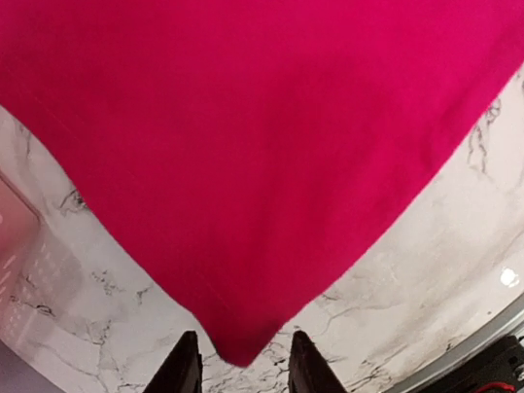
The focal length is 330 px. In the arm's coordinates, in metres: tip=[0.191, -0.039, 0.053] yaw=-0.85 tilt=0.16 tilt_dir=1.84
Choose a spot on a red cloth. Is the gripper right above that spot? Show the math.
Red cloth: at (248, 108)
Where the gripper would land: (257, 283)
Gap right in the image ~ -0.004 m
Gap up in the image ~ 0.066 m
Image right, in the arm's axes = (cos(yaw), sin(yaw)) = (cos(-0.85), sin(-0.85)) = (0.660, -0.751)
Image up, in the arm's axes = (-sin(yaw), cos(yaw)) = (0.751, 0.660)
Move = gap right * image right + gap up * image up = -0.004 * (0.660, -0.751) + 0.066 * (0.751, 0.660) = (0.047, 0.047) m
New position = tip + move = (0.191, -0.039) + (0.047, 0.047) = (0.238, 0.008) m
Length of the move = sqrt(0.047**2 + 0.047**2) = 0.066 m
Lined up (within 0.02 m)? 0.066 >= 0.02, so no
